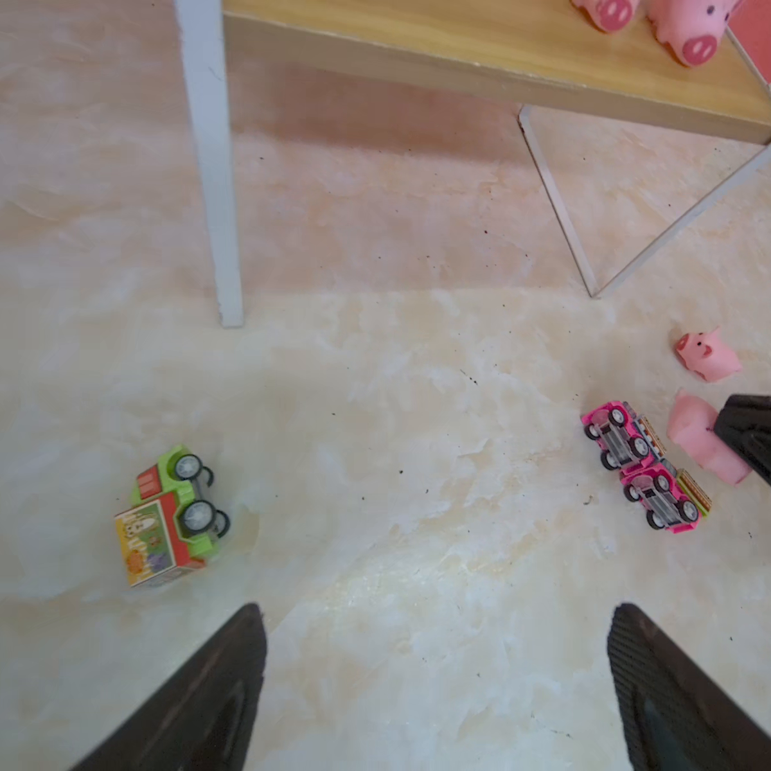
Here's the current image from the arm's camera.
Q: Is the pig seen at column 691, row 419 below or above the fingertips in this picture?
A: Above
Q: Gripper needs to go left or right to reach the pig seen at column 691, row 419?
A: Right
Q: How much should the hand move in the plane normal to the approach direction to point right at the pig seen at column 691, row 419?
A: Right by 12.0 centimeters / down by 2.2 centimeters
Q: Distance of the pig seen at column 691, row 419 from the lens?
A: 20.7 centimeters
